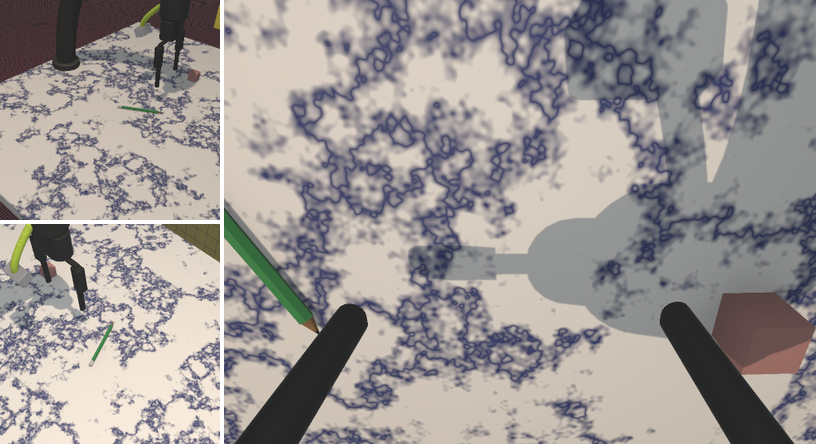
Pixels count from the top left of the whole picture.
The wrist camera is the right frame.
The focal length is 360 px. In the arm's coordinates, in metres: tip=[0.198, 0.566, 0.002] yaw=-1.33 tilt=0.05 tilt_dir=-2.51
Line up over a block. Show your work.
Block: pixel (761, 333)
Going straight down, the gripper lands at: (512, 251)
Offset right in the image ~ 0.111 m
Offset up in the image ~ -0.028 m
Image right, in the arm's axes = (cos(yaw), sin(yaw)) = (cos(-1.33), sin(-1.33)) = (0.238, -0.971)
Image up, in the arm's axes = (-sin(yaw), cos(yaw)) = (0.971, 0.238)
Move = offset right * image right + offset up * image up = 0.111 * (0.238, -0.971) + (-0.028) * (0.971, 0.238) = (-0.001, -0.114) m
New position = tip + move = (0.198, 0.566) + (-0.001, -0.114) = (0.197, 0.452) m
Length of the move = sqrt((-0.001)**2 + (-0.114)**2) = 0.114 m
Lined up before moving (within 0.02 m)? 0.114 >= 0.02, so no
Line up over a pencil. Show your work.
Pencil: pixel (267, 273)
Going straight down, the gripper lands at: (512, 251)
Offset right in the image ~ -0.113 m
Offset up in the image ~ -0.007 m
Image right, in the arm's axes = (cos(yaw), sin(yaw)) = (cos(-1.33), sin(-1.33)) = (0.238, -0.971)
Image up, in the arm's axes = (-sin(yaw), cos(yaw)) = (0.971, 0.238)
Move = offset right * image right + offset up * image up = -0.113 * (0.238, -0.971) + (-0.007) * (0.971, 0.238) = (-0.034, 0.108) m
New position = tip + move = (0.198, 0.566) + (-0.034, 0.108) = (0.164, 0.674) m
Length of the move = sqrt((-0.034)**2 + 0.108**2) = 0.113 m
Lined up before moving (within 0.02 m)? 0.113 >= 0.02, so no
